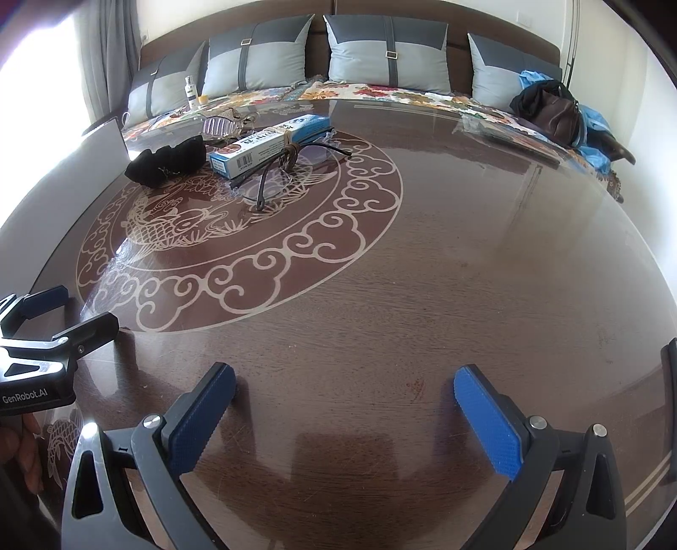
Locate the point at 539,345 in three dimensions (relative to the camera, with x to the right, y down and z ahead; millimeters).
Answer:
(116, 32, 119)

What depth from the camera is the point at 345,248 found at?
0.533ft

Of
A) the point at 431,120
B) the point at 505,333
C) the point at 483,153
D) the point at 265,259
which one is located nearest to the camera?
the point at 505,333

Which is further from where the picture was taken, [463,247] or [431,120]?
[431,120]

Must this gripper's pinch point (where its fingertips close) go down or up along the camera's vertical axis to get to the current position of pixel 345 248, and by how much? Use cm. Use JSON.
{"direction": "up", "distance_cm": 6.2}

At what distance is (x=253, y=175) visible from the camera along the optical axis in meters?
0.222

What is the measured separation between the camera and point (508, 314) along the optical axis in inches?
5.20

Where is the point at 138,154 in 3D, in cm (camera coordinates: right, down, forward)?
(-40.0, -26.7, 33.9)

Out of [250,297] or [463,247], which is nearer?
[250,297]

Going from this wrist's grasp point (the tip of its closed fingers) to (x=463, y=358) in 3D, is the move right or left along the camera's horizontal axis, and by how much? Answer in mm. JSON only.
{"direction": "right", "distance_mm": 60}

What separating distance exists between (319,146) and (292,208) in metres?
0.124

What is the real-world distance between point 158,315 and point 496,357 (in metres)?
0.197

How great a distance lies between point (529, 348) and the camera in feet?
0.389

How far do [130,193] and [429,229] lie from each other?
0.351 meters

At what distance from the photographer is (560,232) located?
18.4cm

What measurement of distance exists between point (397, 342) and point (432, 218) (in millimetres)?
106

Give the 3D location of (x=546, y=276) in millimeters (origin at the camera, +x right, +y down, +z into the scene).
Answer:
(152, -10, 150)

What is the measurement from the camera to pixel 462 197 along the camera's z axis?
0.665 feet

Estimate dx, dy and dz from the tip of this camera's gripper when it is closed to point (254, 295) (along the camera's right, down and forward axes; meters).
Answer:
(-0.051, -0.034, 0.012)

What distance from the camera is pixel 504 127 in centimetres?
34.5

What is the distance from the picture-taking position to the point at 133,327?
0.126 m

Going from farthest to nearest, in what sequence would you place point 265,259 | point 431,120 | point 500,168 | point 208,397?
point 431,120, point 500,168, point 265,259, point 208,397

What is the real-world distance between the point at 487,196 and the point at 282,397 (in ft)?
0.769

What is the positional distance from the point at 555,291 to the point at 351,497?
18.2cm

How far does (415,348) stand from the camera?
0.122 meters

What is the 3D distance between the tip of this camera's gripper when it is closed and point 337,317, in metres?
0.023
